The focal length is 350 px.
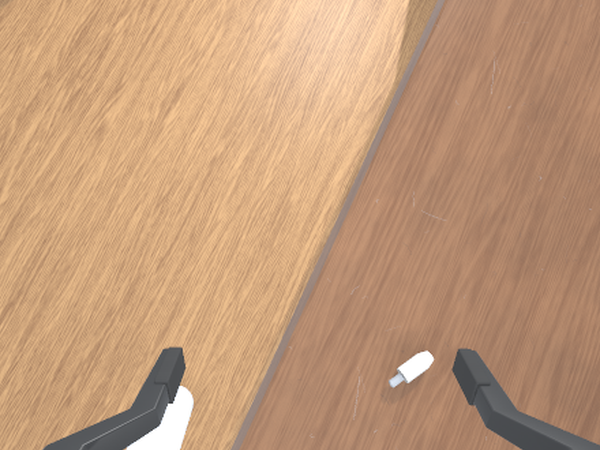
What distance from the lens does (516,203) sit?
0.941 feet

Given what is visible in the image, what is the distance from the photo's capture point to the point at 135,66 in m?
0.886

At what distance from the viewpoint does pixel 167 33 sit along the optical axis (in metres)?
0.905

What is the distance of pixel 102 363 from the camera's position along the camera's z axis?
818 mm

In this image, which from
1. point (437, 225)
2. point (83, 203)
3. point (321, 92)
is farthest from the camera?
point (321, 92)

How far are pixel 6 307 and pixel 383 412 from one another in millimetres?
908

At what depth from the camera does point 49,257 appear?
2.682 ft

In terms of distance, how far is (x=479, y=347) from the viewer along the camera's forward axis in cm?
27.1

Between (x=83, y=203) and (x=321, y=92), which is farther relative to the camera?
(x=321, y=92)

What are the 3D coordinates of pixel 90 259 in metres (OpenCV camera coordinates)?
(-0.496, 0.082, 0.832)

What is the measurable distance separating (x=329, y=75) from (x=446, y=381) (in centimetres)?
88.0

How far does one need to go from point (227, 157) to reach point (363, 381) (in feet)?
2.457

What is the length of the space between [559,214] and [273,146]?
72.4cm

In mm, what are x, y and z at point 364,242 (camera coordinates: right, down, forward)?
(48, 13, 262)

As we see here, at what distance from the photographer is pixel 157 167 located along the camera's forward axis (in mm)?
875

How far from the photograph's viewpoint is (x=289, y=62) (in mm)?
954

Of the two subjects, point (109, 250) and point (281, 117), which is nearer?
point (109, 250)
